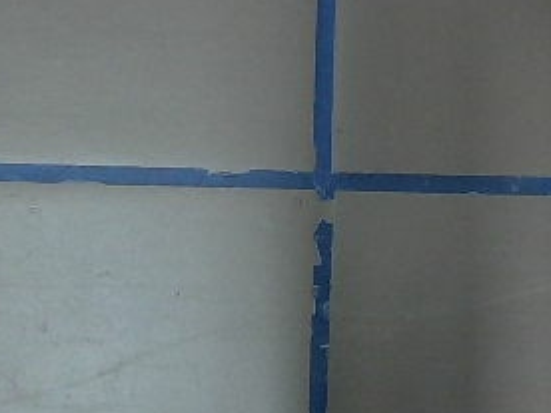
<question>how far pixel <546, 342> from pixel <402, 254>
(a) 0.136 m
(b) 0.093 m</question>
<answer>(b) 0.093 m</answer>
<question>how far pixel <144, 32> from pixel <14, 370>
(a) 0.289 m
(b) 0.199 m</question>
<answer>(b) 0.199 m</answer>
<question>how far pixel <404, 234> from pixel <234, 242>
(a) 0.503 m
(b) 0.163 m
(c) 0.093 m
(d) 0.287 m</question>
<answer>(c) 0.093 m</answer>
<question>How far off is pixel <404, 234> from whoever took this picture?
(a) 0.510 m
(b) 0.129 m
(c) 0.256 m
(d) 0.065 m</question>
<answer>(a) 0.510 m</answer>
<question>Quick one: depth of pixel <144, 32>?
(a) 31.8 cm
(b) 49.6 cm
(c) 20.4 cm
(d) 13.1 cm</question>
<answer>(b) 49.6 cm</answer>
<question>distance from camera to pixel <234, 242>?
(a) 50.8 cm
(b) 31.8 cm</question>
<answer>(a) 50.8 cm</answer>
